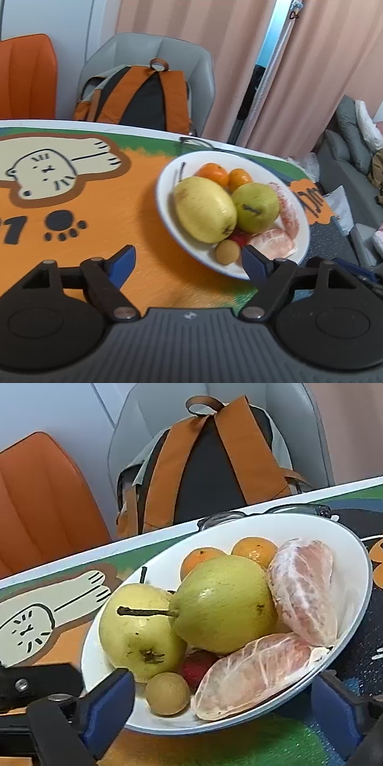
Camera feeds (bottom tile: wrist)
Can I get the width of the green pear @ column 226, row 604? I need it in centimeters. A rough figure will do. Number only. 6
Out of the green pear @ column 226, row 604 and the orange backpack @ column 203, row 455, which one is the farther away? orange backpack
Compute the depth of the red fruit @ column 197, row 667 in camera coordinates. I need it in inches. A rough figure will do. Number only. 10
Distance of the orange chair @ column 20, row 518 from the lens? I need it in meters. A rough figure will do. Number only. 1.10
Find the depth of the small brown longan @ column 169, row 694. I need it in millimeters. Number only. 243
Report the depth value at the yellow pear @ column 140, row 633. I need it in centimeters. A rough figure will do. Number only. 25
